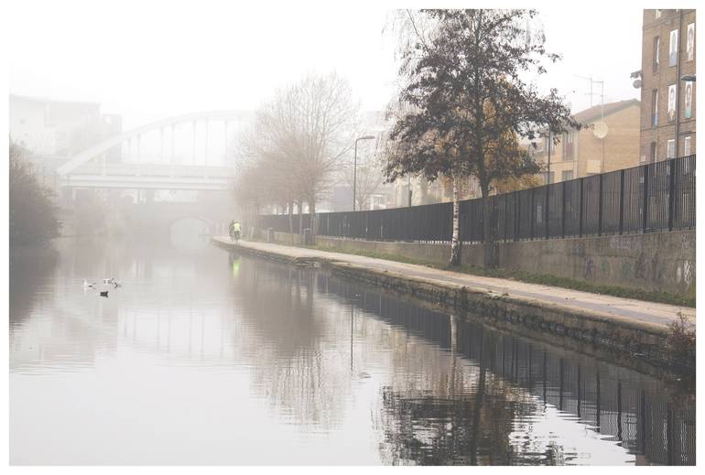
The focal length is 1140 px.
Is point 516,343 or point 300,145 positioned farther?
point 300,145

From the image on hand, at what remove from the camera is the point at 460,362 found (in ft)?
44.5

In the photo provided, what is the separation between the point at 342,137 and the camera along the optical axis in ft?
229

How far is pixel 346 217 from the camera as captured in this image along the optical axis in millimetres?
66812

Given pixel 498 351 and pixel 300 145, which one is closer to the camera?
pixel 498 351

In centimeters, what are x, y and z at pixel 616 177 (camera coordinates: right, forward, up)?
(608, 2623, 139)

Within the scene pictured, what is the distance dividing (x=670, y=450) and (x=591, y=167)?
240 ft

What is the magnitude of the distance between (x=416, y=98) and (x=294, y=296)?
937 cm

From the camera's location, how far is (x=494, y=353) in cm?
1460

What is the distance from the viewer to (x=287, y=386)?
11086 mm

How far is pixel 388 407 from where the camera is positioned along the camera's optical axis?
391 inches

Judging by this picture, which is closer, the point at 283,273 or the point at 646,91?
the point at 283,273

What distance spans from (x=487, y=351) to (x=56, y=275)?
21.8 metres

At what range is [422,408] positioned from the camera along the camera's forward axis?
992 centimetres

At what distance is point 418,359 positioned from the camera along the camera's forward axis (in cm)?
1388

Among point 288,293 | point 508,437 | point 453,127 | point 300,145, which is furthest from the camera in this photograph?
point 300,145

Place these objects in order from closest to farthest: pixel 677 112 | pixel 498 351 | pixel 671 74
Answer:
pixel 498 351, pixel 677 112, pixel 671 74

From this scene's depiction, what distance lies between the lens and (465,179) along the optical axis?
3731 centimetres

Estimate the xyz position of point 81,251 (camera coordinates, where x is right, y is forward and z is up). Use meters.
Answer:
(-14.82, 62.38, -0.75)

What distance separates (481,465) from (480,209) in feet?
97.8

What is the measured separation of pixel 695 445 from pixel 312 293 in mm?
19032

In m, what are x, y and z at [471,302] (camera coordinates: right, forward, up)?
(2.32, 22.31, -1.27)

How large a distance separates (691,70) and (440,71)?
24.5m
